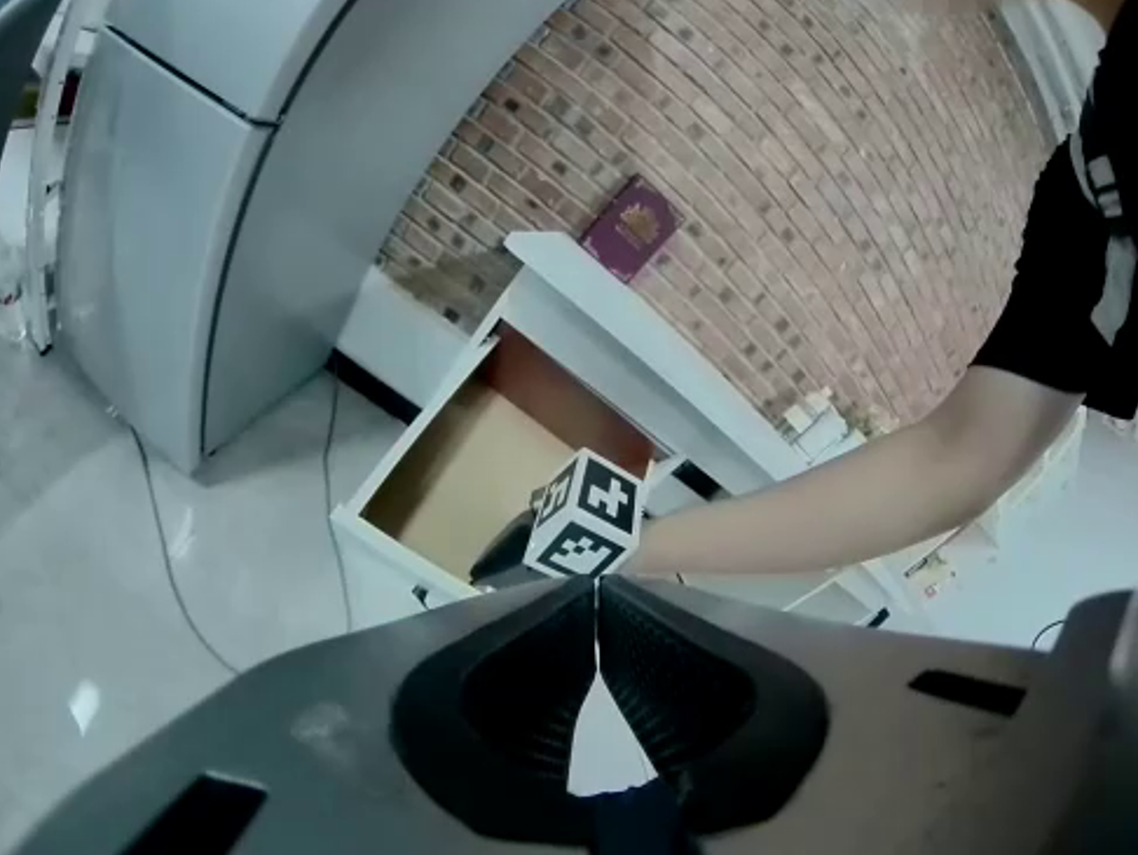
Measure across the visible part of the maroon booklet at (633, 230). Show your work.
True size ≈ 15.5 cm
Edge pixels: (607, 208), (657, 251)
Apparent size = √((657 − 607)² + (251 − 208)²) = 66 px
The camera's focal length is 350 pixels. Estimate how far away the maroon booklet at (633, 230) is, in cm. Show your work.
Depth = focal length × true size / apparent size = 350 × 15.5 / 66 = 82.2 cm
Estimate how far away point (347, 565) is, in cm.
61.9
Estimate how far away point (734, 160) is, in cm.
73.6
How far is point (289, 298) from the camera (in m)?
0.529
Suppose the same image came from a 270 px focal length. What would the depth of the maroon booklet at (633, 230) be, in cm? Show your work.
Depth = focal length × true size / apparent size = 270 × 15.5 / 66 = 63.4 cm
